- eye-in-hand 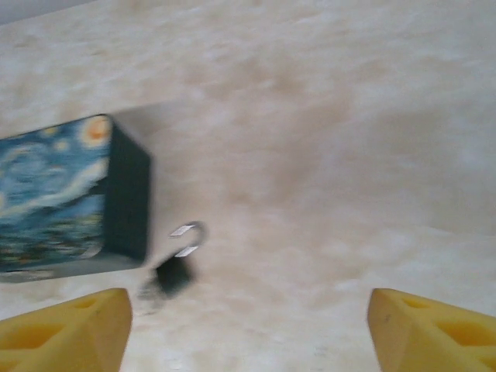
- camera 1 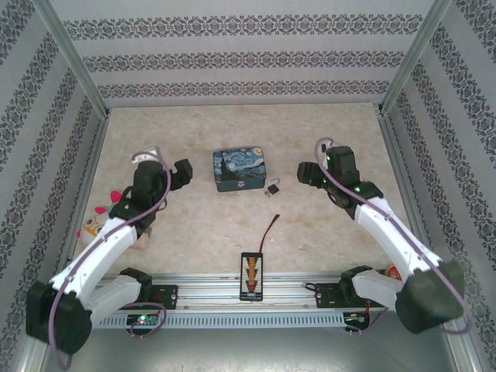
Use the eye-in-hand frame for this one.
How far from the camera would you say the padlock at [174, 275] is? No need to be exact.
The z-distance from the camera to the padlock at [174, 275] is 27 centimeters.

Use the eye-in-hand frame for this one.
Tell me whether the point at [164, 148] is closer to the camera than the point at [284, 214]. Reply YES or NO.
NO

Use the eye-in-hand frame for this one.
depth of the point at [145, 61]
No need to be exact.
From the lens, the point at [145, 61] is about 39 centimeters away.

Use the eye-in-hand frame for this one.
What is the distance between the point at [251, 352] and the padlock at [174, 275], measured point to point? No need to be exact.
The distance separating the point at [251, 352] and the padlock at [174, 275] is roughly 9 centimeters.

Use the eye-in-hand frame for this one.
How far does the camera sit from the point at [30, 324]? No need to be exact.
Seen from the camera, the point at [30, 324] lies at a depth of 7 centimeters.

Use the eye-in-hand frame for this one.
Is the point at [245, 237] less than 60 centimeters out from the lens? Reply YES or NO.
YES

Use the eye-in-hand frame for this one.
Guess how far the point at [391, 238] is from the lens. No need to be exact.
Seen from the camera, the point at [391, 238] lies at a depth of 25 centimeters.

